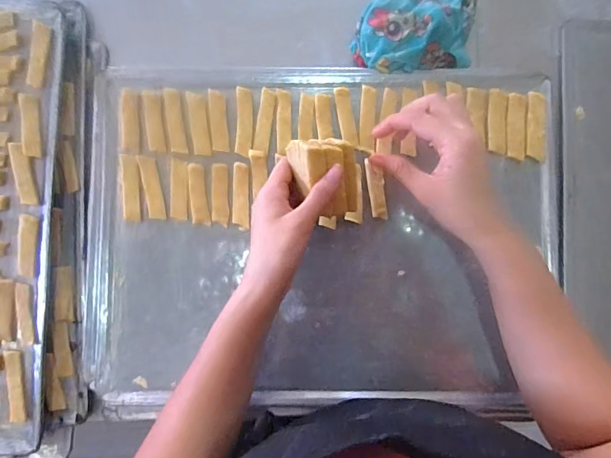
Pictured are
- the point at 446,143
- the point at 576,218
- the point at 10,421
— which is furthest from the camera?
the point at 576,218

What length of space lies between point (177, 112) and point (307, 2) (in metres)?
0.19

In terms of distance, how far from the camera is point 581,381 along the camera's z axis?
1.000 ft

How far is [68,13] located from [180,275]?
309 millimetres

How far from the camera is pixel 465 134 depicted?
0.31 metres

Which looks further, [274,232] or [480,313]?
[480,313]

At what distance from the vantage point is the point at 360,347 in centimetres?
40.7

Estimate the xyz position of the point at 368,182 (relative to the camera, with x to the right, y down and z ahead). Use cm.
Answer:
(6.4, -4.7, 41.5)

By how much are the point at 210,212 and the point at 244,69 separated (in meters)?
0.16

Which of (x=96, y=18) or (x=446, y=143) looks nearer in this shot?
(x=446, y=143)

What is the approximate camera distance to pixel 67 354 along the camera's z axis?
424mm

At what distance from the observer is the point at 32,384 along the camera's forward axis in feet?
1.31

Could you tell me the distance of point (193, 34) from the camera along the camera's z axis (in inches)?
17.86

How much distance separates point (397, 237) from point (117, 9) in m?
0.40

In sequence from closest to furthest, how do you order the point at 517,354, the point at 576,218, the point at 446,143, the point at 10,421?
the point at 446,143, the point at 517,354, the point at 10,421, the point at 576,218

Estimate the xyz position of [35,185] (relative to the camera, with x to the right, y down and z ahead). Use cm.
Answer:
(-27.7, -4.4, 42.0)

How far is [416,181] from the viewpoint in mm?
324

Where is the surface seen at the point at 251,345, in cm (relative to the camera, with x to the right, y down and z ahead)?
(-4.2, 8.9, 31.5)

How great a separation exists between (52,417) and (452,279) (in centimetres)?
43.2

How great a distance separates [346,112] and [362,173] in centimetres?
6.4

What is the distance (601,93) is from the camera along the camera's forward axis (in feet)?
1.49

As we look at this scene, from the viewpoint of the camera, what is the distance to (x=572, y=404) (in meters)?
0.30

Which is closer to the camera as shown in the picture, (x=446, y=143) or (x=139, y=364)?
(x=446, y=143)
